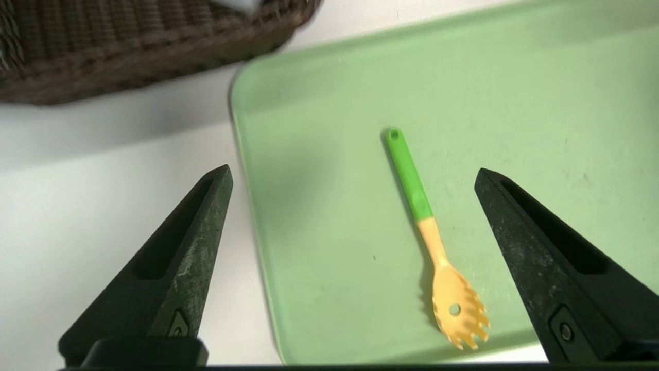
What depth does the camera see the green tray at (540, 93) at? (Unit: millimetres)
278 mm
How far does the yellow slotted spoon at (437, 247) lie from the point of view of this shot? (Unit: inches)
10.2 in
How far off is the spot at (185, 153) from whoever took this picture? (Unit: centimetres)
28.4 cm
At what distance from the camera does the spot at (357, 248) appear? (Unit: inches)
10.6 in
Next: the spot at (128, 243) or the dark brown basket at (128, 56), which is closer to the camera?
the dark brown basket at (128, 56)
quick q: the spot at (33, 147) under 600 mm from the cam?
yes
